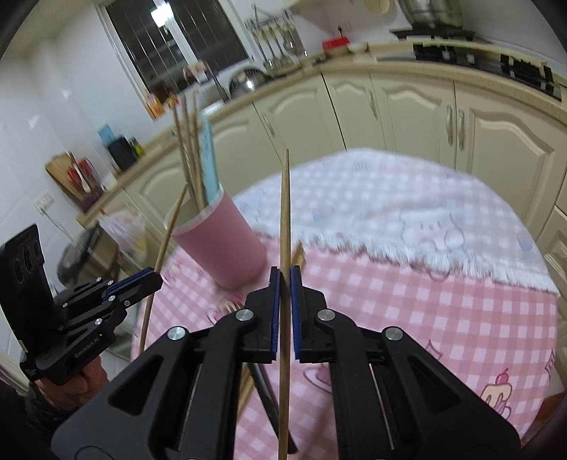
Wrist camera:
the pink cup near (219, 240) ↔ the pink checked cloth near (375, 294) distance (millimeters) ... 165
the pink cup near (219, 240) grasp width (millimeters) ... 74
